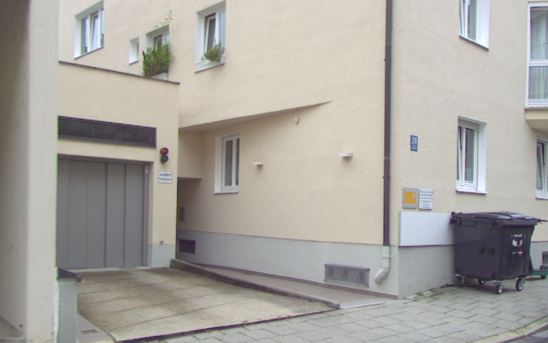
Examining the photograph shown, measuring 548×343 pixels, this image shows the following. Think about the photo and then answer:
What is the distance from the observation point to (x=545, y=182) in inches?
495

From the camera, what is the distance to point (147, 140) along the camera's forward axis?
11160 mm

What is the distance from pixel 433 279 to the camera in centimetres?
905

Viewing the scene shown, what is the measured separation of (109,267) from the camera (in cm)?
1058

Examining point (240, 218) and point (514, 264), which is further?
point (240, 218)

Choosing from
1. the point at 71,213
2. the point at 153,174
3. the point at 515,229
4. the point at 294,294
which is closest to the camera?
the point at 294,294

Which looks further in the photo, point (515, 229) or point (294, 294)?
point (515, 229)

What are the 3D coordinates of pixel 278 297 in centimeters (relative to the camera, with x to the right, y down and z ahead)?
(7, 185, 791)

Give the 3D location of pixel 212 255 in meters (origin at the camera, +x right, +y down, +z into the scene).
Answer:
(-1.54, 2.01, 12.99)

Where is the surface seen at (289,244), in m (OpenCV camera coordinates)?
(0.31, 1.42, 10.54)

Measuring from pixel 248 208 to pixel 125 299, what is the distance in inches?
190

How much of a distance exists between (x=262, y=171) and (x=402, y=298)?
14.2 feet

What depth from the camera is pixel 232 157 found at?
13.1 meters

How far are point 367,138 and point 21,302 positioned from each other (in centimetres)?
604

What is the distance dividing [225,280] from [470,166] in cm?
590

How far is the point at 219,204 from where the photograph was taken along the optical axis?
1283 centimetres

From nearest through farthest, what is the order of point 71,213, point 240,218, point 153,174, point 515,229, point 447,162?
point 515,229 → point 447,162 → point 71,213 → point 153,174 → point 240,218

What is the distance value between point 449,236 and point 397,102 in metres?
2.57

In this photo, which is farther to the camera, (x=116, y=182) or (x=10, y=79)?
(x=116, y=182)

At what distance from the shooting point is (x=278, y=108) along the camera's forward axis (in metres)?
10.7

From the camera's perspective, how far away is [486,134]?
34.6 ft

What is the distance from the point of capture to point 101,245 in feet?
35.4

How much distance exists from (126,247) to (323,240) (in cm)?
425
